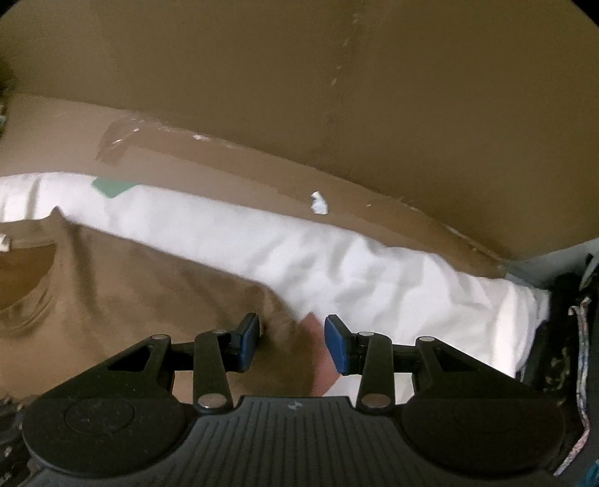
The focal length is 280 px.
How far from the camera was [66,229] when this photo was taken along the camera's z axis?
15.1 cm

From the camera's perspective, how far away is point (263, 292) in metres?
0.17

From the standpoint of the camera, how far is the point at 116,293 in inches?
6.25

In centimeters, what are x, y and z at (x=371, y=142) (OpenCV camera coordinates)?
(5.3, -7.9, 18.1)

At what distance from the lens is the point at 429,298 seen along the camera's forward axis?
178 millimetres

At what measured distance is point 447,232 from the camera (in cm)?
21.2

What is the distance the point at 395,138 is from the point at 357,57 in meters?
0.07

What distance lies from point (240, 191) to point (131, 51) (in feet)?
0.53

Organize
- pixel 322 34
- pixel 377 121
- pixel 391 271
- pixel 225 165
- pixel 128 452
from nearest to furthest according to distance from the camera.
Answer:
pixel 128 452, pixel 322 34, pixel 377 121, pixel 391 271, pixel 225 165

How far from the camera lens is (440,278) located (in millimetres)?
177

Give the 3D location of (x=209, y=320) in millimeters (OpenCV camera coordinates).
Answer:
(-54, 41, 162)

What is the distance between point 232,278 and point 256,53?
144 millimetres

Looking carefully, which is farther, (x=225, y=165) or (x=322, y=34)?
(x=225, y=165)

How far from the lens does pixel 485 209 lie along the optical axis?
0.19 m

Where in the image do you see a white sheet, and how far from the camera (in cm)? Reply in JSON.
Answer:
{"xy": [337, 254], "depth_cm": 18.7}

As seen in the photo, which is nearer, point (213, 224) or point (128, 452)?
point (128, 452)

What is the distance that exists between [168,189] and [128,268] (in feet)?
0.22

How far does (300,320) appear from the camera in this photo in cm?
17.3
